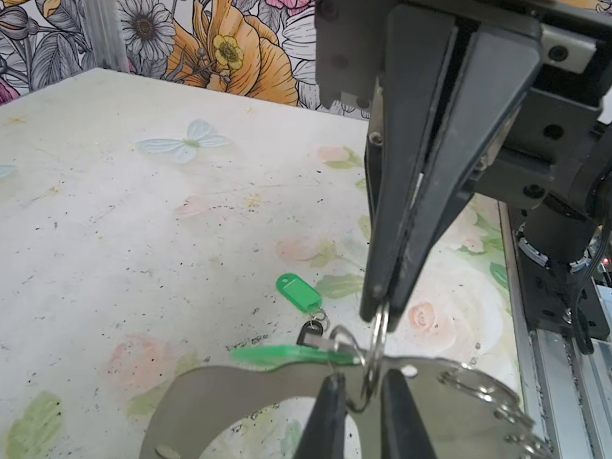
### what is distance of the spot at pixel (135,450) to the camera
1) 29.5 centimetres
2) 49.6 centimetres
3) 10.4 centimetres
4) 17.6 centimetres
1)

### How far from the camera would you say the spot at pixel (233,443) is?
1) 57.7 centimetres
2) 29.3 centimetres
2)

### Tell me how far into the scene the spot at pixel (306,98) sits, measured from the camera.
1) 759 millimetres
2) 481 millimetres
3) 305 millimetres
1)

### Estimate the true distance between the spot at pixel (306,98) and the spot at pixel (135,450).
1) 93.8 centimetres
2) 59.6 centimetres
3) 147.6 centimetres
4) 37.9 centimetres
2)

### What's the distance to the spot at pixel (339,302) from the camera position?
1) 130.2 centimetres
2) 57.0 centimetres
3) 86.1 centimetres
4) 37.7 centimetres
4)

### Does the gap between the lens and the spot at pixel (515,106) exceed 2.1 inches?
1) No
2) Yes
2)

